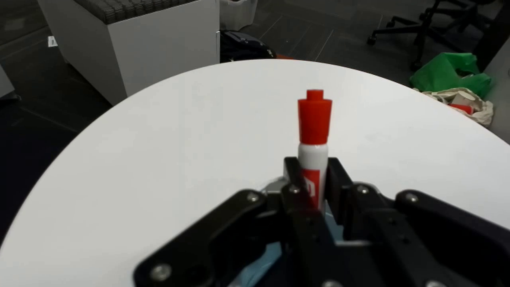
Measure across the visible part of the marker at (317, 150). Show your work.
Real span ≈ 1.6 cm
Edge pixels: (298, 150), (328, 150)
Span in the image = 328 − 298 = 30 px
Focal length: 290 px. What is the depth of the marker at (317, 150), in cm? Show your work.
Distance from the camera = focal length × real span / span in the image = 290 × 1.6 / 30 = 15.5 cm
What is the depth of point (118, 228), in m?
0.263
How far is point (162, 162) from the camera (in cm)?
32.0
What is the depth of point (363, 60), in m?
1.859
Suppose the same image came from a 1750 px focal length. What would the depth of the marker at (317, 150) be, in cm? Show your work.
Distance from the camera = focal length × real span / span in the image = 1750 × 1.6 / 30 = 93.3 cm
